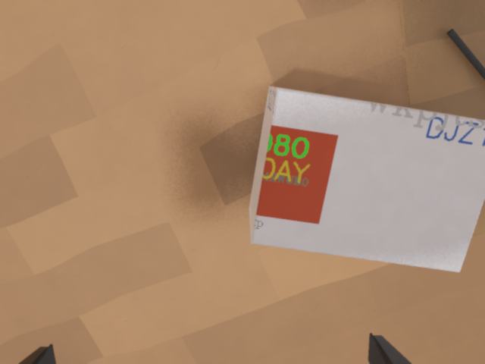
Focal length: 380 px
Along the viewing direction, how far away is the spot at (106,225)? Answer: 229 mm.
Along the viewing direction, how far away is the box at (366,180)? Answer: 168 mm.
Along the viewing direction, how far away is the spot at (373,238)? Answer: 176 mm.
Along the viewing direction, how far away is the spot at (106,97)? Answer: 209 mm.
